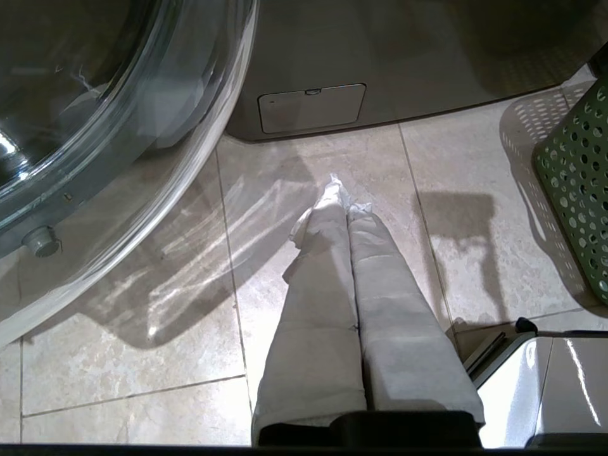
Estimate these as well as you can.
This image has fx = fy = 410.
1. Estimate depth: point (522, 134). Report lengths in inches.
Maybe 30.1 in.
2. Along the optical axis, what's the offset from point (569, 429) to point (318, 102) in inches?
Around 9.9 in, I think.
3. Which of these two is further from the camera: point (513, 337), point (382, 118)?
I'd go with point (382, 118).
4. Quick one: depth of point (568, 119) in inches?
24.8 in from the camera.
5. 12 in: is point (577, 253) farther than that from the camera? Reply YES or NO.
YES
